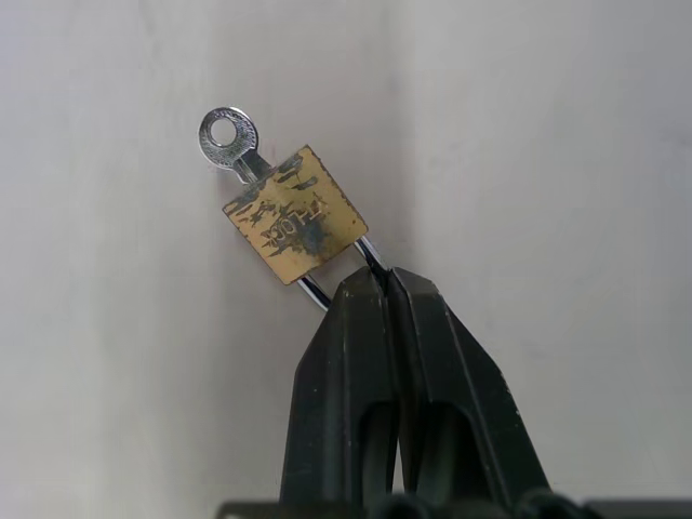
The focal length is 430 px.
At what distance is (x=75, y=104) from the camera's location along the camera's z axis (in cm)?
10.2

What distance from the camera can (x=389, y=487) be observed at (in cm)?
6.8

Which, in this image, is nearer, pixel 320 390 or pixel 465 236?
pixel 320 390

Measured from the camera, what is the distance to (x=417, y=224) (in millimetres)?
109

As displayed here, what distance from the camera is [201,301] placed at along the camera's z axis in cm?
10.1

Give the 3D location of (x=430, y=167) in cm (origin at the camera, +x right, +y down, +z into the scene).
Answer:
(2.2, -2.4, 10.9)

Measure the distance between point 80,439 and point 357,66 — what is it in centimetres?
11.1

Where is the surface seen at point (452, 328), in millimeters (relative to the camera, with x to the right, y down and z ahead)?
(18, 12, 73)

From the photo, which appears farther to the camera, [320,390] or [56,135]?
[56,135]

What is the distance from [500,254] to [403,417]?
56 mm

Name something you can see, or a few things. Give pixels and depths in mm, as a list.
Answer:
- brass padlock (294, 213): 96 mm

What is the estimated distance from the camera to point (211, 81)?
0.335 ft

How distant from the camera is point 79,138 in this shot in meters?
0.102

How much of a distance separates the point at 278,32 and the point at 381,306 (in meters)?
0.071

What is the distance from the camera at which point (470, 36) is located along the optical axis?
0.108 m

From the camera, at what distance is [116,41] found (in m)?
0.103
